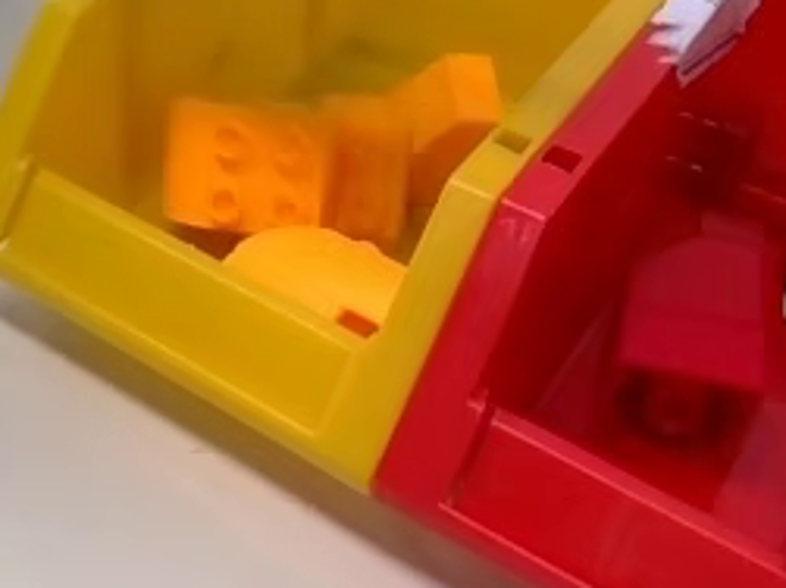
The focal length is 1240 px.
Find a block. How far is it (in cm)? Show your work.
Location: (245, 164)
Edges: (166, 161), (331, 176)
Size in pixels = √((331 − 166)² + (176 − 161)²) = 166 px
Physical size ≈ 4.1 cm
Distance = focal length × physical size / size in pixels = 1240 × 4.1 / 166 = 30.6 cm
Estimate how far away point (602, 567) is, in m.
0.222
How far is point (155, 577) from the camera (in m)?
0.254
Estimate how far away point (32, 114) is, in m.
0.274
